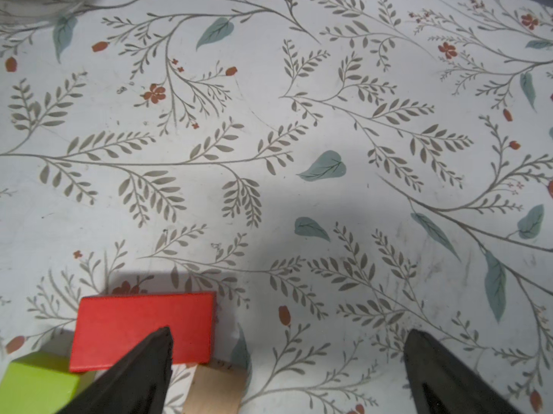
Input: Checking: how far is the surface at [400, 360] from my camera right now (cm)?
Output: about 14.3 cm
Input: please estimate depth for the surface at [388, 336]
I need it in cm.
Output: about 14.6 cm
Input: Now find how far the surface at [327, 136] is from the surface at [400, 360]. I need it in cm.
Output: about 13.4 cm
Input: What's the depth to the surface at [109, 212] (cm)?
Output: about 15.0 cm
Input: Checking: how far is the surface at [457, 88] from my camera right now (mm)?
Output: about 185 mm
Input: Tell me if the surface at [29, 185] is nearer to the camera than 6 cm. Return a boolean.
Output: false
